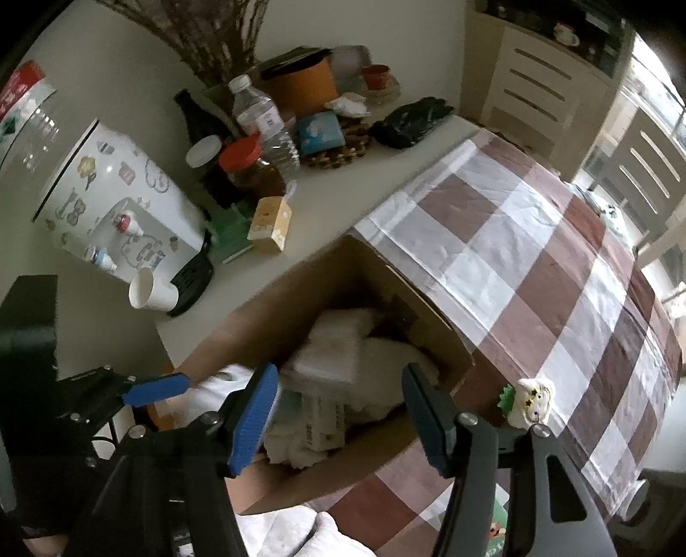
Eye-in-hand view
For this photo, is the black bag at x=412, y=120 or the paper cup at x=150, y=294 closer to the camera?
paper cup
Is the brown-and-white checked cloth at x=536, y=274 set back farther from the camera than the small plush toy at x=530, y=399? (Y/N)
Y
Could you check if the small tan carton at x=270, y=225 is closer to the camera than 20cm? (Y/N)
N
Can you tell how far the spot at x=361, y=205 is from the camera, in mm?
404
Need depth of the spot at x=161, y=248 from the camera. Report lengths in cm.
36.6
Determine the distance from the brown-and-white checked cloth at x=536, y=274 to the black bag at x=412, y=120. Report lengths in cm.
36.4
